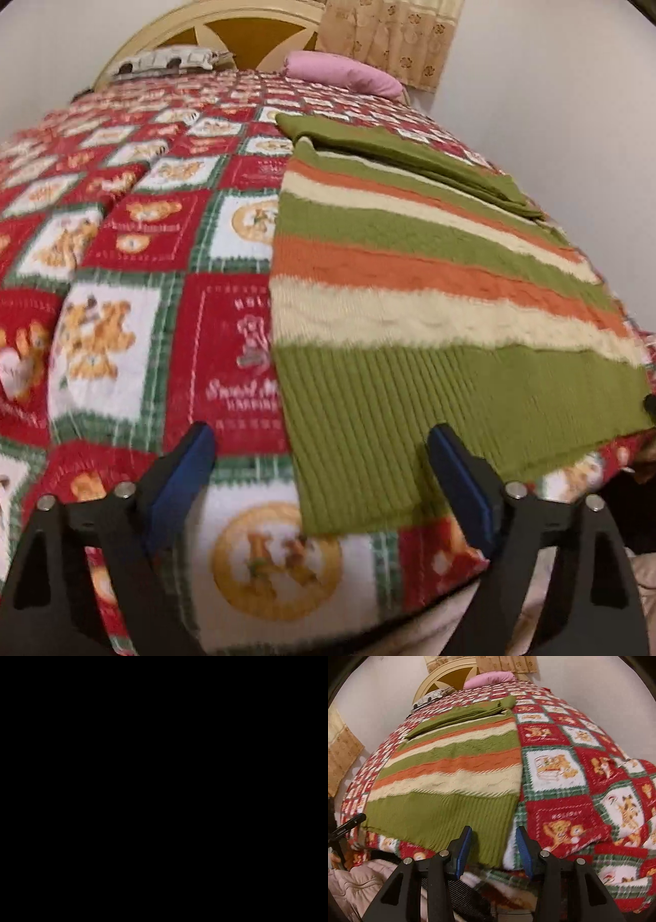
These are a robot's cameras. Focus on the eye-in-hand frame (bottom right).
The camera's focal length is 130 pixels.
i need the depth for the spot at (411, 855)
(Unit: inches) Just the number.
5

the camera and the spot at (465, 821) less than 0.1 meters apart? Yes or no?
no

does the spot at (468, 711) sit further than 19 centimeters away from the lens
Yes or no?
yes

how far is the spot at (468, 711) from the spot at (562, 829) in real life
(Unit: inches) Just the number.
17

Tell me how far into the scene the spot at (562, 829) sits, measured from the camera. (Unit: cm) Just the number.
11

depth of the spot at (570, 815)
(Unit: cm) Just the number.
12

